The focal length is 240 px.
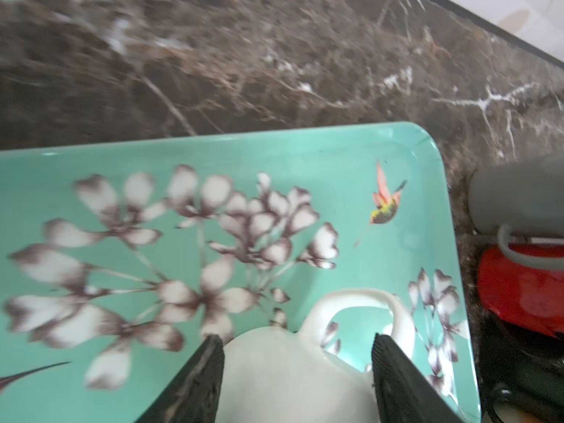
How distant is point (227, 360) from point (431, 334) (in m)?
0.197

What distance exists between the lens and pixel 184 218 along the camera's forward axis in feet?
0.472

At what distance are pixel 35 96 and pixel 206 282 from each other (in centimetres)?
11.9

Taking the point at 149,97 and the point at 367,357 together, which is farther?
the point at 367,357

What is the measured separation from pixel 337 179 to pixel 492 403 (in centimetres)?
27.3

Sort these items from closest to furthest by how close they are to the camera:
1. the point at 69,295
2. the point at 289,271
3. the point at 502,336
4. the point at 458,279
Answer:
the point at 69,295
the point at 289,271
the point at 458,279
the point at 502,336

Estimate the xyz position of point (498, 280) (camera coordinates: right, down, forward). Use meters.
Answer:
(0.230, 0.069, 0.241)

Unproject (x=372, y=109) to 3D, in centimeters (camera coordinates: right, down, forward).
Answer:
(8.1, -8.5, 21.1)

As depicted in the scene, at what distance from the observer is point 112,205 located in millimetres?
131

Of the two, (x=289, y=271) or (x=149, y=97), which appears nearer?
(x=149, y=97)

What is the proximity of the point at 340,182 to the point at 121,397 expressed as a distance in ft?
0.586

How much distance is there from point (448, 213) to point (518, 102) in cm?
25.7

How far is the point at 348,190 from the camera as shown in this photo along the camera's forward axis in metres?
0.191

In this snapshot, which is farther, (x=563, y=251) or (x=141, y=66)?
(x=563, y=251)

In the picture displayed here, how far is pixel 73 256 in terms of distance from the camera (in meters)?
0.124

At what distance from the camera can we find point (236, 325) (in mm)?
152

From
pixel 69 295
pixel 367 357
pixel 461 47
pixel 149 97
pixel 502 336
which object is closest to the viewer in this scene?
pixel 69 295

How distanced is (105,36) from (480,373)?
0.432 metres

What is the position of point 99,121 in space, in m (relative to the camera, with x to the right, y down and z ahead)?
(-0.095, -0.044, 0.134)

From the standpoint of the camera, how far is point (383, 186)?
207mm

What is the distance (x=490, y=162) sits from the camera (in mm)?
287

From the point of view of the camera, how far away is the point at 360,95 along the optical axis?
206mm

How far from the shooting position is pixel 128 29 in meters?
0.141
